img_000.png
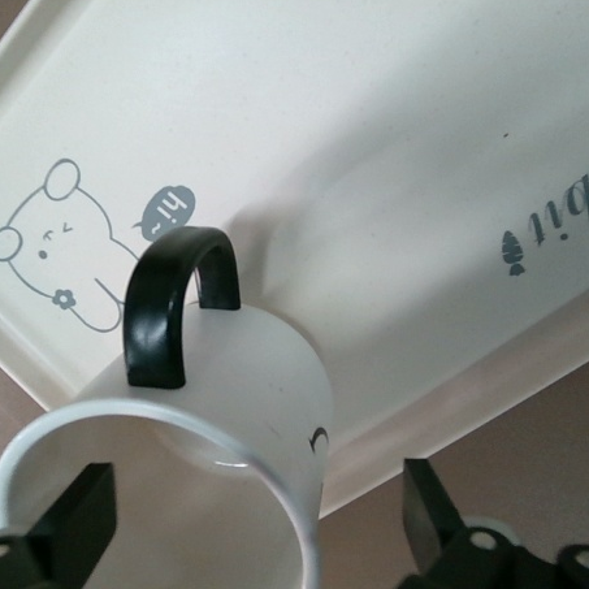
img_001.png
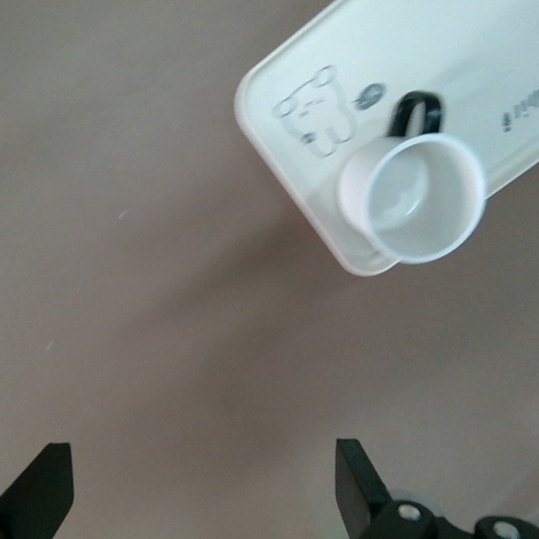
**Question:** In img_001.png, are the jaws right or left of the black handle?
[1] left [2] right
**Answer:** [1] left

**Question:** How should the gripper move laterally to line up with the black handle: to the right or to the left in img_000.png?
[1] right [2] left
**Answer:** [2] left

